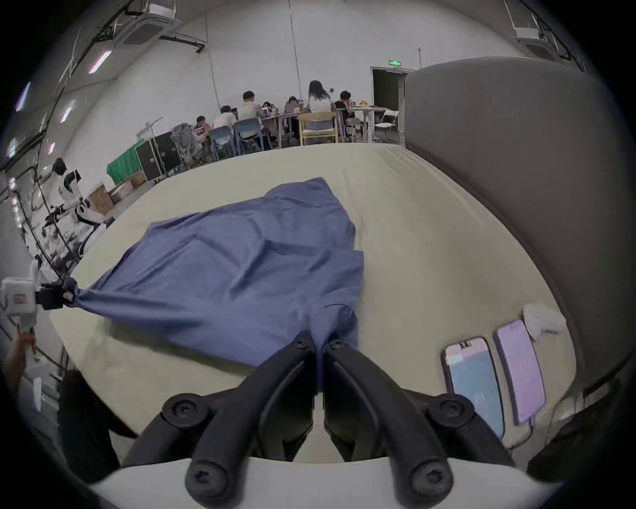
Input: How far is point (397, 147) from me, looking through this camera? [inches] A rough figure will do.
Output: 40 inches.
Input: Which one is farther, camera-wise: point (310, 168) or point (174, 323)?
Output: Point (310, 168).
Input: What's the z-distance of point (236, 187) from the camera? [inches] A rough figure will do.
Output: 26 inches.
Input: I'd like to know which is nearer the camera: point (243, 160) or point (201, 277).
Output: Point (201, 277).
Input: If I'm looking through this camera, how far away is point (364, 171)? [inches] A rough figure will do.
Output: 26 inches.
